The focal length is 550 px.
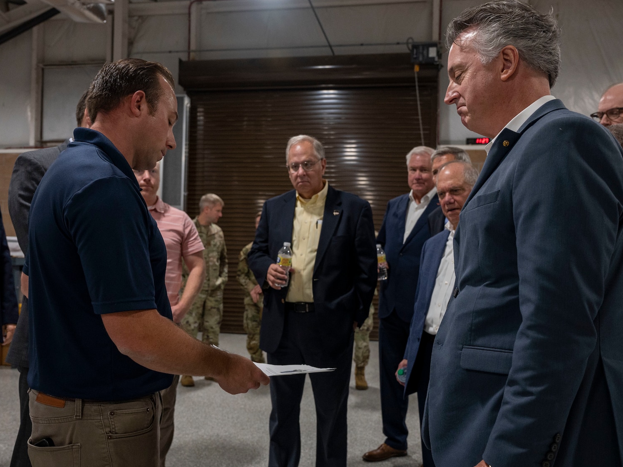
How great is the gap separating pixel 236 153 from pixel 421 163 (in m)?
4.51

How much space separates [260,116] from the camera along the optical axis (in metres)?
7.59

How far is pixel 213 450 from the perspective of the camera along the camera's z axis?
322cm

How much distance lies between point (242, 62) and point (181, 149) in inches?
57.0

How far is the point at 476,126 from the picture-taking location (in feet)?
3.91

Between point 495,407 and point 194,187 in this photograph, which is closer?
point 495,407

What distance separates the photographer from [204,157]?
303 inches

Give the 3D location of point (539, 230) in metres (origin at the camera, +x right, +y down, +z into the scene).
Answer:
(0.38, -0.01, 0.94)

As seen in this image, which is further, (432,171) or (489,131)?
(432,171)

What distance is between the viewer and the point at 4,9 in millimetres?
8265

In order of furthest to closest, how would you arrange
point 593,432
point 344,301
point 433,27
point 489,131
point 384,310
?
point 433,27 > point 384,310 > point 344,301 > point 489,131 > point 593,432

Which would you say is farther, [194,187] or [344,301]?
[194,187]

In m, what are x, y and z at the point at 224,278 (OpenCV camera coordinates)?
(-0.86, 0.44, 5.38)

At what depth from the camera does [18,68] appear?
327 inches

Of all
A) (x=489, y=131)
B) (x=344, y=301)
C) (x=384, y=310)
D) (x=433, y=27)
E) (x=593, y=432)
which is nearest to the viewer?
(x=593, y=432)

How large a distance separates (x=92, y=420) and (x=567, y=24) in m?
7.66

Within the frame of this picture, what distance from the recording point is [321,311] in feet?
8.56

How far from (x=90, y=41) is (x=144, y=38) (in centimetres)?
82

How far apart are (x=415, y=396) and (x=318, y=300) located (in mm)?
2367

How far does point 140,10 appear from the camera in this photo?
26.1ft

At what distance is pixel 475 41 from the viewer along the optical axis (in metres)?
1.15

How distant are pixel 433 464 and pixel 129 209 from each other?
1720mm

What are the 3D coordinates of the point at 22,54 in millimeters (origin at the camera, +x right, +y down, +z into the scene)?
(-4415, -2736, 8300)
